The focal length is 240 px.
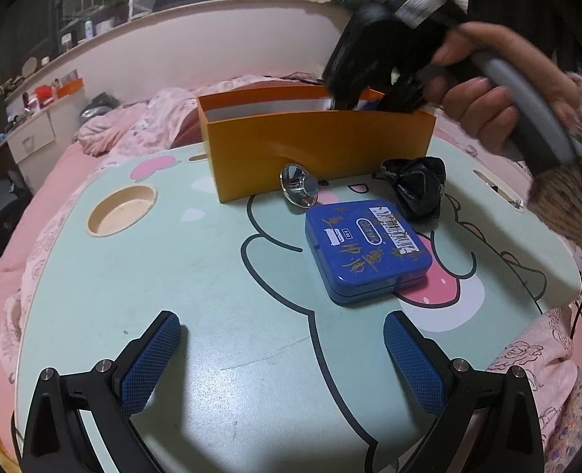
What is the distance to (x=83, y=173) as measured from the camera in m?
0.57

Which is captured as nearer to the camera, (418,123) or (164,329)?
(164,329)

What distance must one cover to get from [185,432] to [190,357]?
0.04 m

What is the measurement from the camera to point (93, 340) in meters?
0.09

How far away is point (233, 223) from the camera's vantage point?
0.16 metres

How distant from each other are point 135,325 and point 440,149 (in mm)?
430

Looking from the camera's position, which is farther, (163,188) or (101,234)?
(163,188)

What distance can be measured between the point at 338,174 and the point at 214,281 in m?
0.14

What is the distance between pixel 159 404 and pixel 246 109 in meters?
0.28

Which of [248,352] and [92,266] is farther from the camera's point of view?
[92,266]

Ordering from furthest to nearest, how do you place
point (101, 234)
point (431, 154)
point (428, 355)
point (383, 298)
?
point (431, 154), point (101, 234), point (383, 298), point (428, 355)

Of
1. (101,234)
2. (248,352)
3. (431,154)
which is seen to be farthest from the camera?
(431,154)

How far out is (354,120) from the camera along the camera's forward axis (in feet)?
0.57

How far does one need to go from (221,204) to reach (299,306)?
0.10 meters

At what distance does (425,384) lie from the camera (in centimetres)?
6.2

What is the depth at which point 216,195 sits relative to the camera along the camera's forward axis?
18.9cm

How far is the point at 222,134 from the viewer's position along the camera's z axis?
146mm

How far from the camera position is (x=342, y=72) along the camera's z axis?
0.15 metres

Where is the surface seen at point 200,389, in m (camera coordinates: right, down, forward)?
(-0.039, 0.066, 0.084)

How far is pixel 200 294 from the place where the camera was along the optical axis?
12.1cm

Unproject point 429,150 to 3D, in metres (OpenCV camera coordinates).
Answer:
(0.208, -0.130, 0.302)

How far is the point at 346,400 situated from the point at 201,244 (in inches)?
4.85

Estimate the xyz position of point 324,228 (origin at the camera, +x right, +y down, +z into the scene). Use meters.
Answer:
(0.019, -0.005, 0.132)
